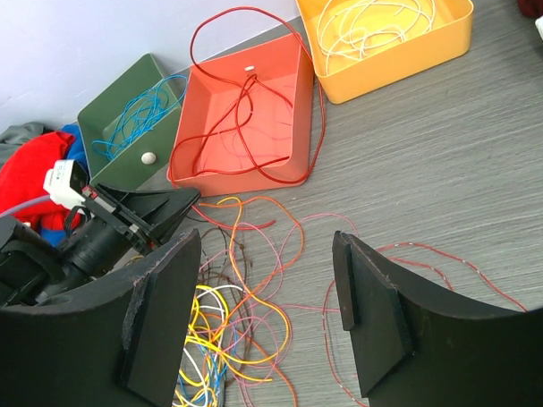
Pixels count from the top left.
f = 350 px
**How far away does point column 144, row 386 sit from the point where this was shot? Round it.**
9 centimetres

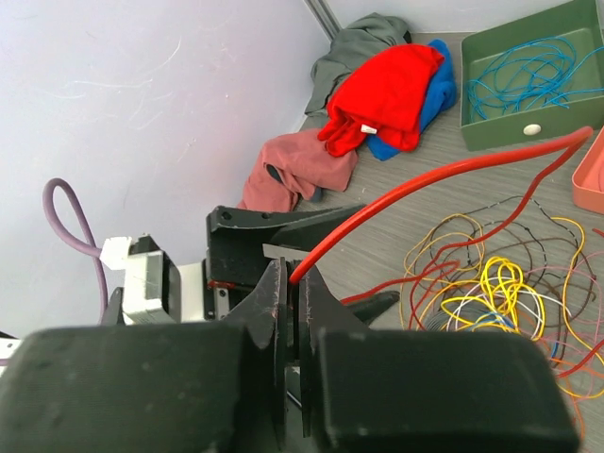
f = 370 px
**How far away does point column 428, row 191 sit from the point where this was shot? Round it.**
61 centimetres

